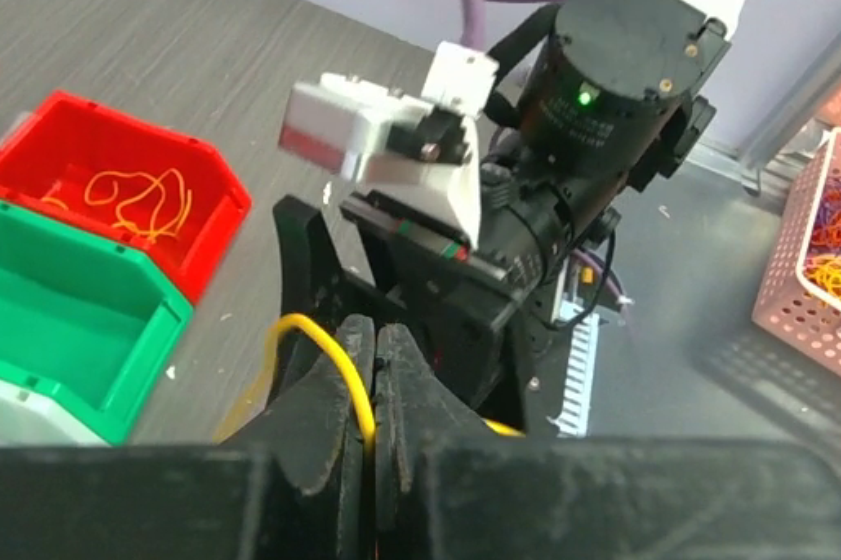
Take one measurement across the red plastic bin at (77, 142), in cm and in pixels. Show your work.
Physical span ≈ 18.3 cm
Edges: (18, 128), (230, 239)
Span in the image = √((230 - 18)² + (239 - 128)²) = 239 px
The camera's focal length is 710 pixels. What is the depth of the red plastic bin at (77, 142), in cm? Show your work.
Distance from the camera = focal length · physical span / span in the image = 710 · 18.3 / 239 = 54.4 cm
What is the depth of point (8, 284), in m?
0.547
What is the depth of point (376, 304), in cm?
30.2
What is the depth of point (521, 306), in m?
0.235
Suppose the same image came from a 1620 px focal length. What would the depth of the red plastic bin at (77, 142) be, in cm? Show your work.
Distance from the camera = focal length · physical span / span in the image = 1620 · 18.3 / 239 = 124.0 cm
